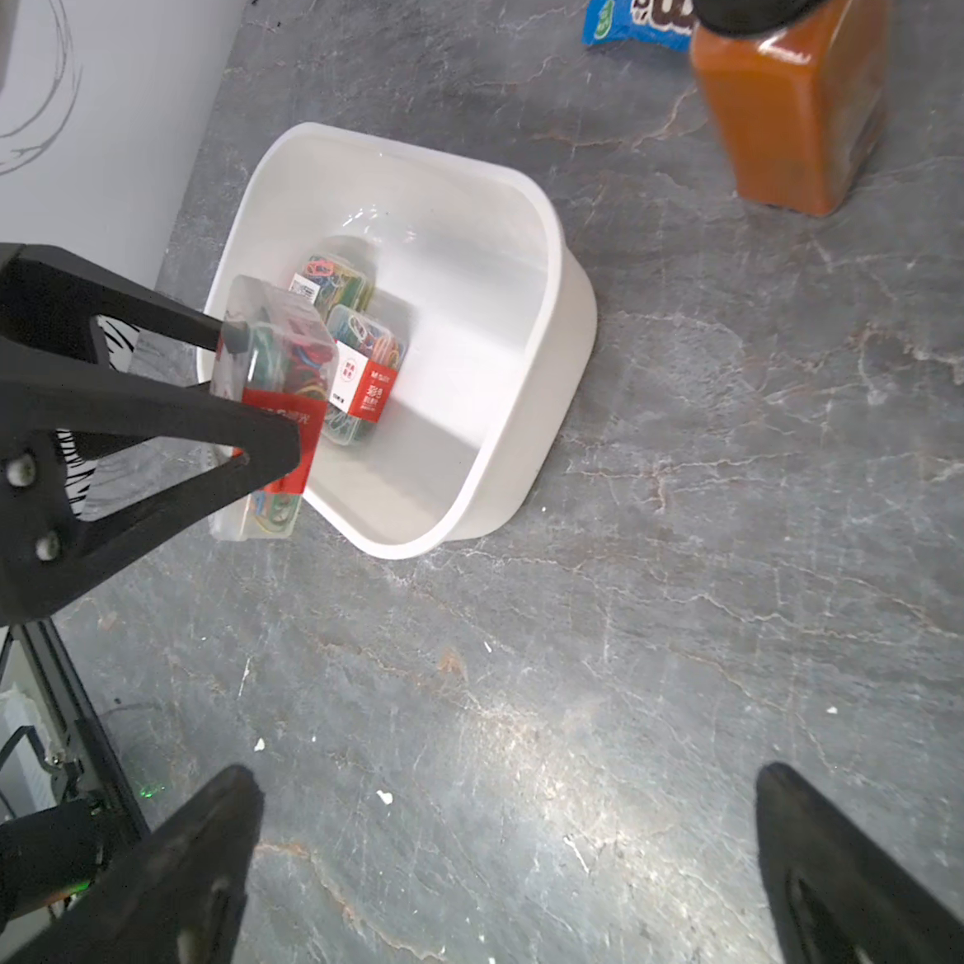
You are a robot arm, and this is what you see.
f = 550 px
**Copying the photo's arrangement of the amber bottle near (791, 34) and the blue candy packet near (642, 10) onto a shelf, which side would the blue candy packet near (642, 10) occupy, right or left?**
left

**Of the gripper's right or left sides in the wrist camera view, which one has the blue candy packet near (642, 10)?**
right

**Moving the amber bottle near (791, 34) and the blue candy packet near (642, 10) only sideways so that one eclipses the other as seen from the camera, which gets eclipsed, the amber bottle near (791, 34) or the blue candy packet near (642, 10)?**
the blue candy packet

